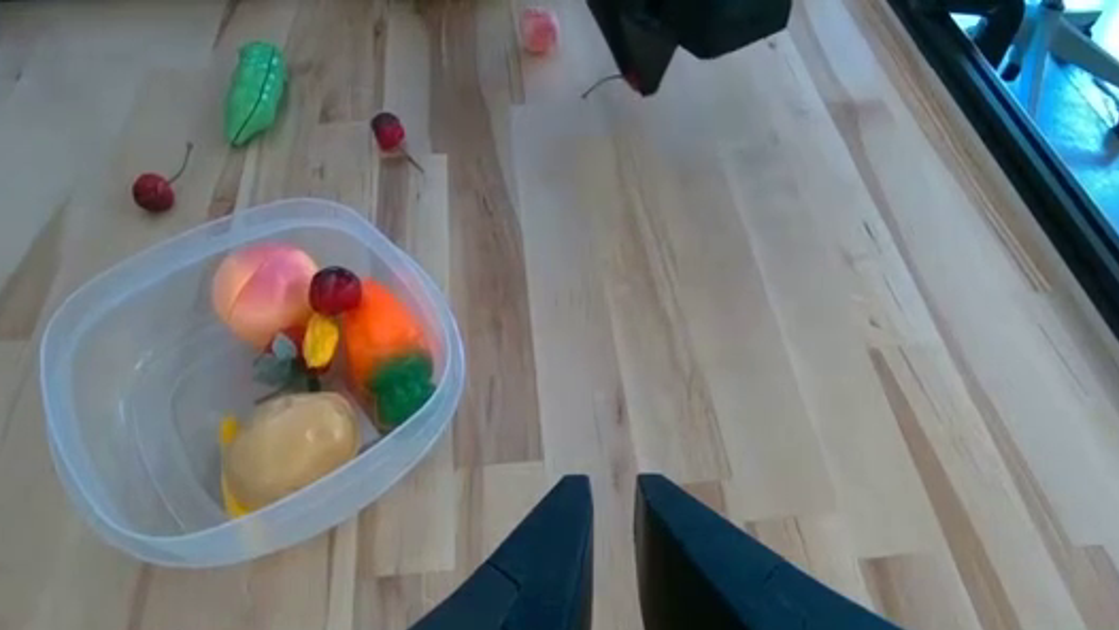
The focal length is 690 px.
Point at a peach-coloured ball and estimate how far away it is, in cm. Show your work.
Position in the image: (260, 284)
Edge pixels: (264, 243), (264, 345)
Apparent size = 345 - 243 = 102 px
Actual size ≈ 5.1 cm
Distance from the camera = focal length × actual size / apparent size = 690 × 5.1 / 102 = 34.5 cm
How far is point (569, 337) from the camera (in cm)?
37.3
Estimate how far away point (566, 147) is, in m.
0.463
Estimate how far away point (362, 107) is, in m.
0.487
